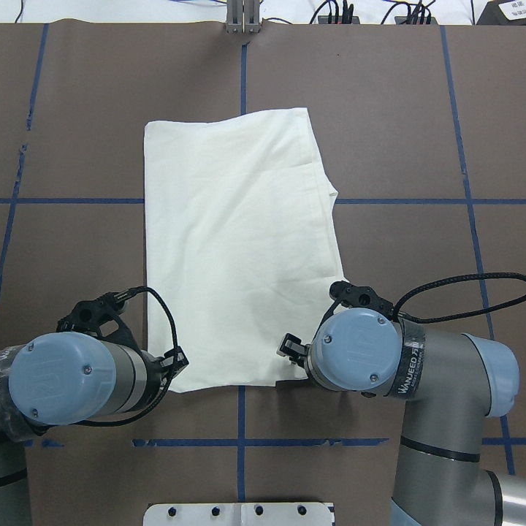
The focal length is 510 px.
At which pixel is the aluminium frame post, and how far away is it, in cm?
(242, 17), 99.3 cm
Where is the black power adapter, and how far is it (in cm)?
(492, 12), 113.1 cm
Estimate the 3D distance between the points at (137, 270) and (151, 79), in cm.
39.1
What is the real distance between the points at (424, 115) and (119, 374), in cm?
77.1
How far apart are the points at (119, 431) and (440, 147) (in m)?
0.737
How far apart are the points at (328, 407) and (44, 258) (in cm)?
52.3
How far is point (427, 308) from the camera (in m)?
0.832
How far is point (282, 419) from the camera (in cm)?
77.0
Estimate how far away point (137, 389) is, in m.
0.532
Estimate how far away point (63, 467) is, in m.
0.741
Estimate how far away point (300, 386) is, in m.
0.789
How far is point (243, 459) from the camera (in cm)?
75.3
